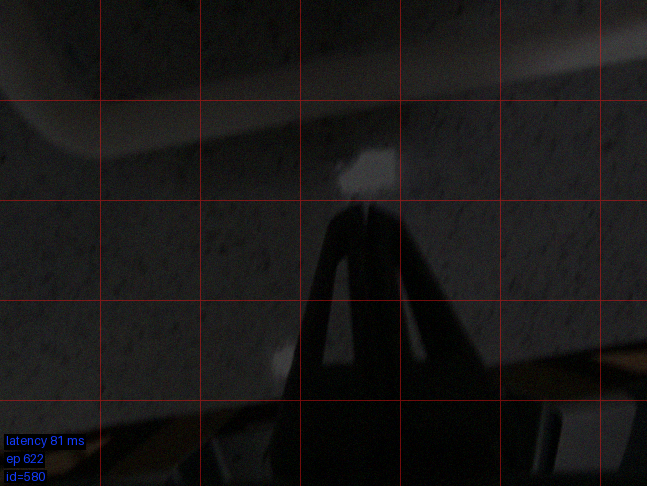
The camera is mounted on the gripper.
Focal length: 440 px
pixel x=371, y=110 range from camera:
13.3 cm.
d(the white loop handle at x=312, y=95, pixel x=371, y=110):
4.6 cm.
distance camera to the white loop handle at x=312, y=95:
9.2 cm.
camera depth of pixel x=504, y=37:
9.0 cm.
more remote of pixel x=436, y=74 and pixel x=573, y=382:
Pixel x=573, y=382.
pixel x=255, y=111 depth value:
9.3 cm.
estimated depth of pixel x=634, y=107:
14.1 cm.
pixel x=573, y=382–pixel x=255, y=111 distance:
30.2 cm.
